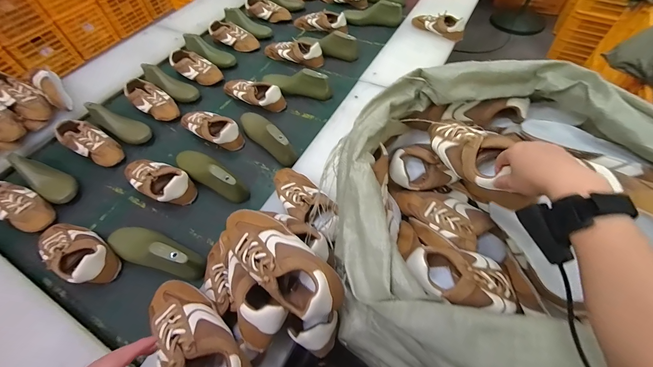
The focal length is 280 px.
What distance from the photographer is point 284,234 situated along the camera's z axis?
0.527 metres

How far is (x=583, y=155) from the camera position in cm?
53.6

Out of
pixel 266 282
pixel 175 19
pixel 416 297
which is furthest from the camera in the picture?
pixel 175 19

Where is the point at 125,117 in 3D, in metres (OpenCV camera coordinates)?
(-0.700, -0.229, 0.987)

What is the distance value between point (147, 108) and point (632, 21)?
2.244m

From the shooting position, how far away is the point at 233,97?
1.054m

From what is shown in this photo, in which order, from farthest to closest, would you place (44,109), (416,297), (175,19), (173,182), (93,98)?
(175,19) → (93,98) → (44,109) → (173,182) → (416,297)

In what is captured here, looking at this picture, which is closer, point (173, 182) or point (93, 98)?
point (173, 182)

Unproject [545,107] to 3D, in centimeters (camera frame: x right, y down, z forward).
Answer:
(49.6, -17.1, 64.1)

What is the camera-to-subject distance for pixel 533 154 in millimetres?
339

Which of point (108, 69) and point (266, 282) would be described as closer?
point (266, 282)

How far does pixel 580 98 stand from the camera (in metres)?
0.525

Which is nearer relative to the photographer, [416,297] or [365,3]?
[416,297]

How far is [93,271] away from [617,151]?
1100 millimetres

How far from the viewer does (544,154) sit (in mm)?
328

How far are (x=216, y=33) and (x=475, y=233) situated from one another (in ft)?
4.355

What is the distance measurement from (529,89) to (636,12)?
156.0cm

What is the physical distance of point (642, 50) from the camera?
0.993 m

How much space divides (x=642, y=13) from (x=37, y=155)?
2586 millimetres

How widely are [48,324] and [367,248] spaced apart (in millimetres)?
768

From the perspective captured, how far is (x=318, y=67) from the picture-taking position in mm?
1163

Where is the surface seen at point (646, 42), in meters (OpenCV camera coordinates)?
(1.125, -0.495, 0.996)

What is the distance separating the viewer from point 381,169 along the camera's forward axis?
0.574 metres
